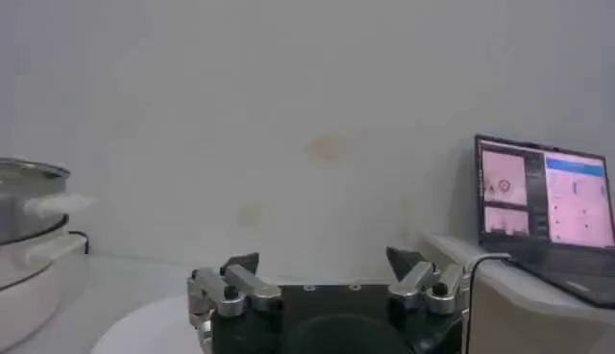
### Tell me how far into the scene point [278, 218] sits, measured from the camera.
72.7 centimeters

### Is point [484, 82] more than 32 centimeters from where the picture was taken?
yes

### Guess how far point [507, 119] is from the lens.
73.6 centimeters

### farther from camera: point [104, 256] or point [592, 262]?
point [104, 256]

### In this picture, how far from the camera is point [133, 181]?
70.4 centimeters

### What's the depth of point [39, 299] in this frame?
42.8 centimeters

